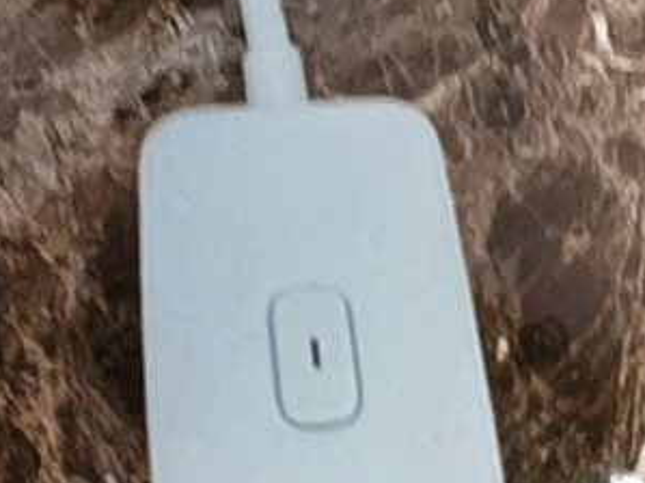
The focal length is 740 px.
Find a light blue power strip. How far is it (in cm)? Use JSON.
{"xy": [316, 384], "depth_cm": 8.9}
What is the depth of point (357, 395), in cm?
8.9
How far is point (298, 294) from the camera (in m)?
0.09
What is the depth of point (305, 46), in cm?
14.6
